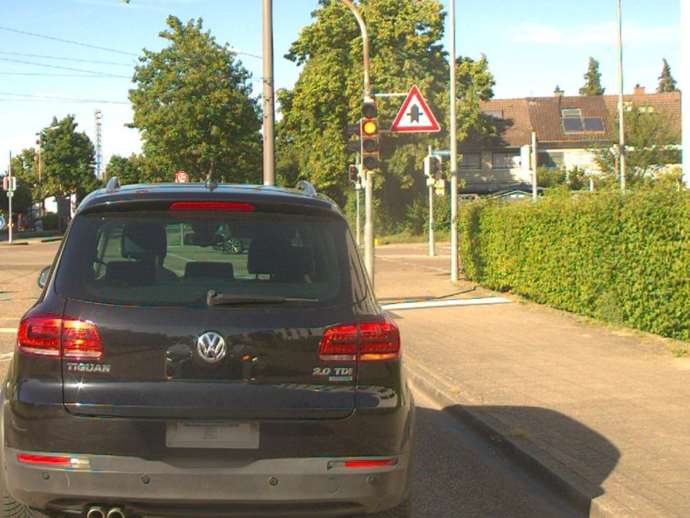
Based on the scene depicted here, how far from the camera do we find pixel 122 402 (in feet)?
15.3

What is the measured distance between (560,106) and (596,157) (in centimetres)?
1379

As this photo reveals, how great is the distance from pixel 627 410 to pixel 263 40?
44.0 metres

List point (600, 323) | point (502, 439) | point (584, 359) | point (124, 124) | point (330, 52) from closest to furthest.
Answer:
1. point (502, 439)
2. point (584, 359)
3. point (600, 323)
4. point (330, 52)
5. point (124, 124)

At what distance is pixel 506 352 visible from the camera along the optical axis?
12.4m

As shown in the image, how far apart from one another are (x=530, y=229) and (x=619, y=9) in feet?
49.5

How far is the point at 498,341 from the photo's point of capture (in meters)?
13.6

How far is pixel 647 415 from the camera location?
8652 millimetres

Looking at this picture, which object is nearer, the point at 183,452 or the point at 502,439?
the point at 183,452

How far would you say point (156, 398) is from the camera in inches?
182

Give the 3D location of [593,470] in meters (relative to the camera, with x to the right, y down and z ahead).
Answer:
(1.40, 1.14, 6.93)

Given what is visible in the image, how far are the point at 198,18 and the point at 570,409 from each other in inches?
2406

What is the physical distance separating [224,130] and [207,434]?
63413mm

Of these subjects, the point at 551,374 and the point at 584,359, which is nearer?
the point at 551,374

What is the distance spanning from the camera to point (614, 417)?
857 cm

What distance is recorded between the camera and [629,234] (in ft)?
47.9

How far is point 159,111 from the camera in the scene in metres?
67.2

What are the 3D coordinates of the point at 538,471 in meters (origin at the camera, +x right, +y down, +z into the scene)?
(1.18, 1.25, 7.46)

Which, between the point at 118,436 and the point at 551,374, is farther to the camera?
the point at 551,374

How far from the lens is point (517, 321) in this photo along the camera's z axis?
626 inches

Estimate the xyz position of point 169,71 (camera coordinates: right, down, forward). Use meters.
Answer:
(-10.15, -10.31, 67.16)

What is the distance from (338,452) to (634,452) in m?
3.21

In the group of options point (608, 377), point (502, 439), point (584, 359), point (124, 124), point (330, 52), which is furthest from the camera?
point (124, 124)
